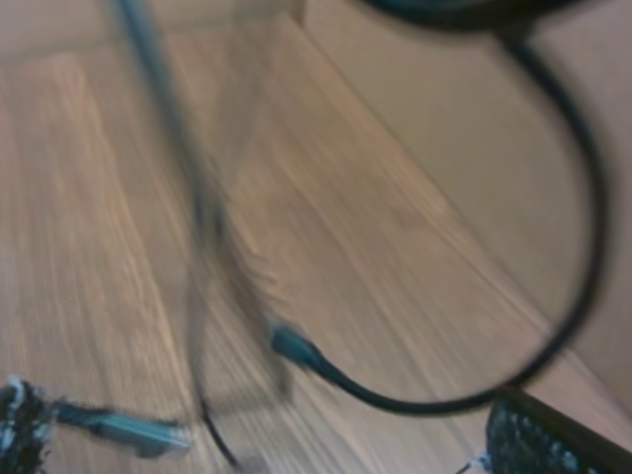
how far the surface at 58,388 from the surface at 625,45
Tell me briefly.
My estimate is 56.5 centimetres.
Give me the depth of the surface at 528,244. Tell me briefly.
I'd estimate 54.6 centimetres.
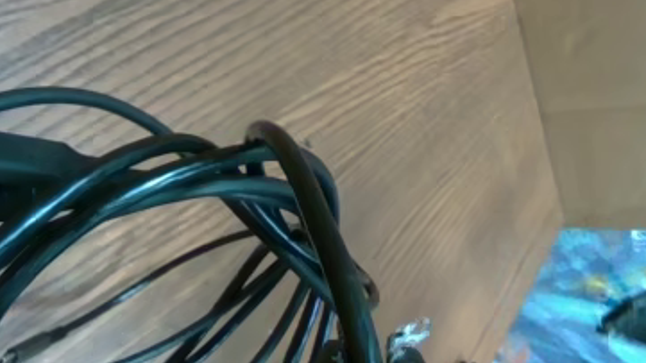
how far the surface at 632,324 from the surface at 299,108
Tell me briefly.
My estimate is 33.3 centimetres.
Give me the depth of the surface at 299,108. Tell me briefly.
I'd estimate 48.0 centimetres.
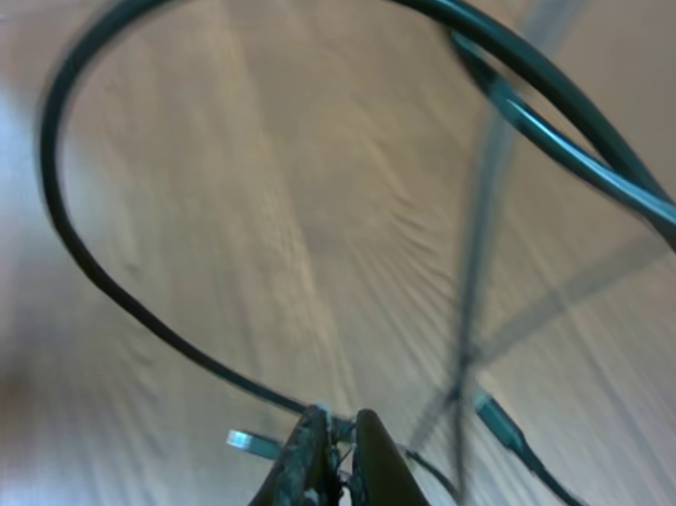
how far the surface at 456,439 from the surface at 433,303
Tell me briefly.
My estimate is 12.2 centimetres.
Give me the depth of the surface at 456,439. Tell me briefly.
I'd estimate 39.3 centimetres.
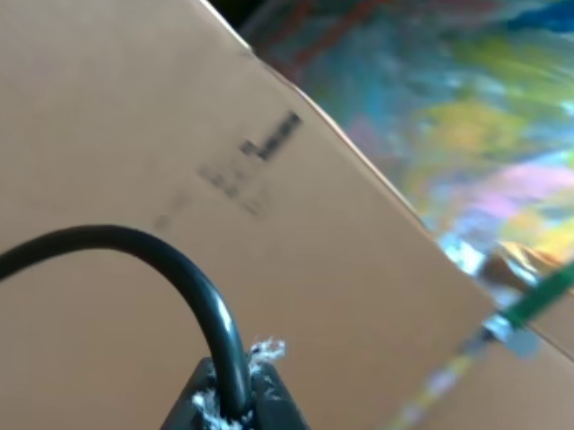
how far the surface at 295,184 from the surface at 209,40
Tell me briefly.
My estimate is 21.2 centimetres.
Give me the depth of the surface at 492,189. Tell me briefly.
I'd estimate 119.5 centimetres.
